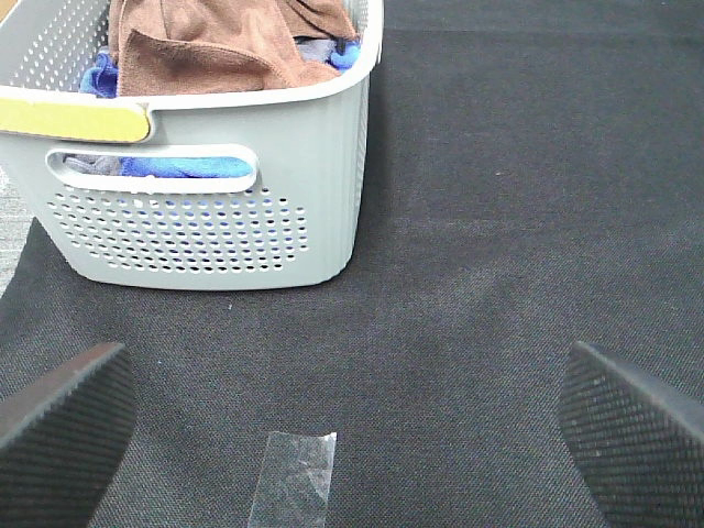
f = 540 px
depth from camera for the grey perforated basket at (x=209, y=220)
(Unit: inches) 14 in.
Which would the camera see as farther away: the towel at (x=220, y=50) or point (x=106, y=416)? The towel at (x=220, y=50).
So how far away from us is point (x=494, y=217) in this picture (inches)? 19 in.
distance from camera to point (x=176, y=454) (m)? 0.35 m.
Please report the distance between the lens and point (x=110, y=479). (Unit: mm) 110 mm.
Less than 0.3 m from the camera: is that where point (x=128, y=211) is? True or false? False.
